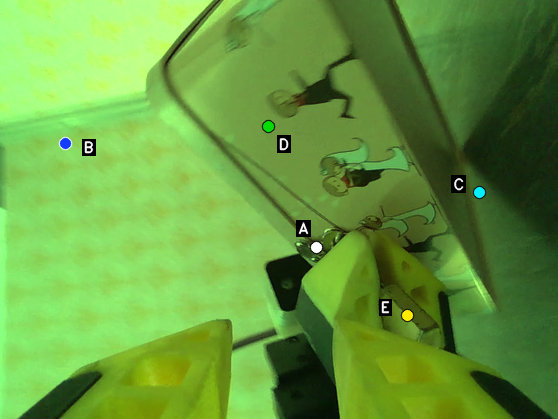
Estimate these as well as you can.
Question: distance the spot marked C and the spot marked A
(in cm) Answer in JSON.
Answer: {"result_cm": 19.8}

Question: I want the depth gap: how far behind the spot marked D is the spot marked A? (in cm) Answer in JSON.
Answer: {"result_cm": 4.7}

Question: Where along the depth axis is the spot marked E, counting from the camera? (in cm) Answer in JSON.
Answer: {"result_cm": 12.6}

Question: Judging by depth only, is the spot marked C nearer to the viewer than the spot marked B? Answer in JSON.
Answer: {"result": true}

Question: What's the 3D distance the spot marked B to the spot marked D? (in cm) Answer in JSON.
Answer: {"result_cm": 86.6}

